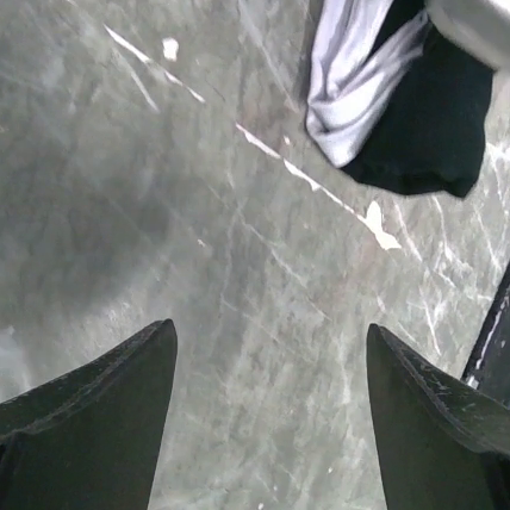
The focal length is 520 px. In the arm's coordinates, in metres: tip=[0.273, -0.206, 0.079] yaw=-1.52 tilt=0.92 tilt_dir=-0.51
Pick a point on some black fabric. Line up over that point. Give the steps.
Black fabric: at (424, 147)
Spot straight below the gripper: (177, 295)
Offset right in the picture ≈ 0.096 m
Offset up in the picture ≈ 0.060 m
Picture right, in the arm's axes = (cos(yaw), sin(yaw)) = (cos(-1.52), sin(-1.52)) = (0.051, -0.999)
Picture up, in the arm's axes = (-sin(yaw), cos(yaw)) = (0.999, 0.051)
Move = offset right * picture right + offset up * picture up = 0.096 * (0.051, -0.999) + 0.060 * (0.999, 0.051) = (0.065, -0.093) m
Target = tip + move = (0.273, -0.206) + (0.065, -0.093) = (0.338, -0.299) m
Distance to move = sqrt(0.065^2 + (-0.093)^2) = 0.113 m
Already lined up (within 0.02 m)? 0.113 >= 0.02, so no
